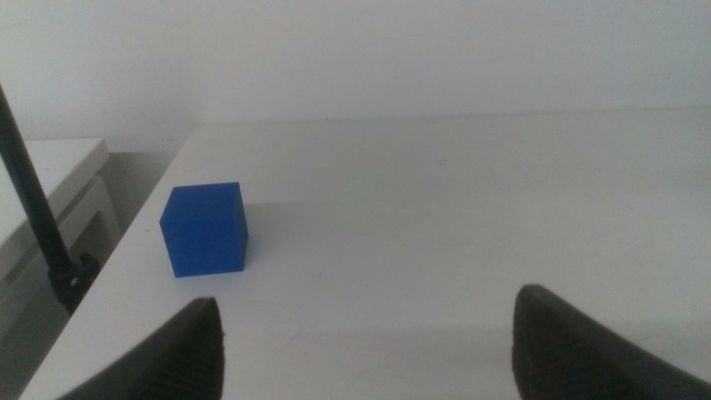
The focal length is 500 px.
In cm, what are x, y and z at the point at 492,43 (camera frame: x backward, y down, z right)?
(-58.1, -18.3, 15.2)

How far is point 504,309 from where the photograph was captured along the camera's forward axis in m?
0.338

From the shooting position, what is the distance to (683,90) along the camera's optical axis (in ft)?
1.991

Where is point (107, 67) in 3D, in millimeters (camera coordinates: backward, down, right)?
(-600, -161, -302)

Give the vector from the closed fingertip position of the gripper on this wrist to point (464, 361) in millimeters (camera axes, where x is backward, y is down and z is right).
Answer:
(-184, 67, 59)

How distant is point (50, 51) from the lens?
59.0cm

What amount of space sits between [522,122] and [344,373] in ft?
1.362

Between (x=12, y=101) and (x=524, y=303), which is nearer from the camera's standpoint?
(x=524, y=303)

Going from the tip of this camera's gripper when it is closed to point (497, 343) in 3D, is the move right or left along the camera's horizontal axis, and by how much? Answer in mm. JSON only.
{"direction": "right", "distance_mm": 81}

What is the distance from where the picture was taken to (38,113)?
0.631m

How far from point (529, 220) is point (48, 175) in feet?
1.594

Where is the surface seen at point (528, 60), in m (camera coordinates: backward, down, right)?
(-0.591, -0.166, 0.195)

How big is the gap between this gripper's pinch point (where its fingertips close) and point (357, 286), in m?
0.250

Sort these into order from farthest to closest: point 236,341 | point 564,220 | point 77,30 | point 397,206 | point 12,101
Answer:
point 12,101 → point 77,30 → point 397,206 → point 564,220 → point 236,341

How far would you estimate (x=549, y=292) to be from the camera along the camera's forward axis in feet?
0.361

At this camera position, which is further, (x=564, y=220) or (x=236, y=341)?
(x=564, y=220)

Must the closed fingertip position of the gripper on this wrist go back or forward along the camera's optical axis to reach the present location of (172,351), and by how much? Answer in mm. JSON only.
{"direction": "back", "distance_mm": 28}

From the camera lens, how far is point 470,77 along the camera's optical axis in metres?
0.602

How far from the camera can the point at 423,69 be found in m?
0.598

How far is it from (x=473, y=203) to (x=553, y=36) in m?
0.256

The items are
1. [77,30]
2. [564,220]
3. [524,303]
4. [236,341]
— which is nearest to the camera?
[524,303]

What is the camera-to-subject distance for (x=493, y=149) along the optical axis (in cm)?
54.8

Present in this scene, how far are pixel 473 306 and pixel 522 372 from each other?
0.236 meters

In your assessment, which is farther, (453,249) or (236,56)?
(236,56)

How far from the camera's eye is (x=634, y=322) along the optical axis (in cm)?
32.2

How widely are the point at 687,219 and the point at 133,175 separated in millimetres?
630

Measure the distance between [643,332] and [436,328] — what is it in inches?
5.05
